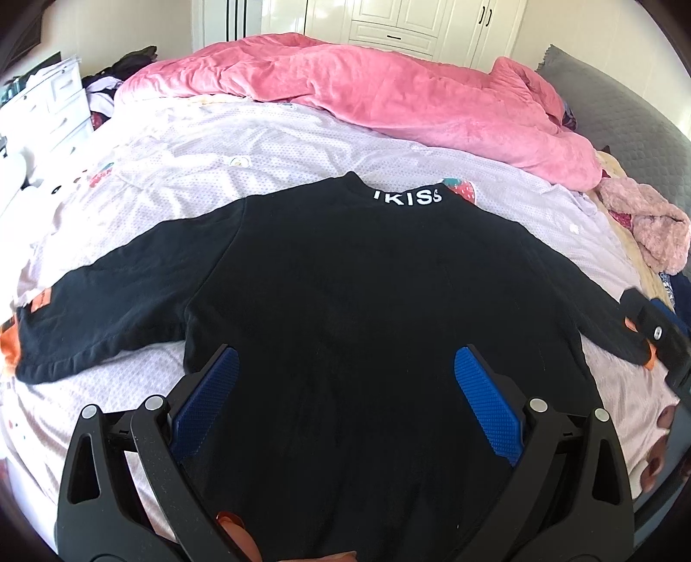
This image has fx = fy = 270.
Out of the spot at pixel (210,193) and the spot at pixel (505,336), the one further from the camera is the spot at pixel (210,193).
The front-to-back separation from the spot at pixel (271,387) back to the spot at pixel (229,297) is 0.029 m.
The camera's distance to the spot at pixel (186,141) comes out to 0.342 m.
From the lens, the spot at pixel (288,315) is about 0.204 m away.
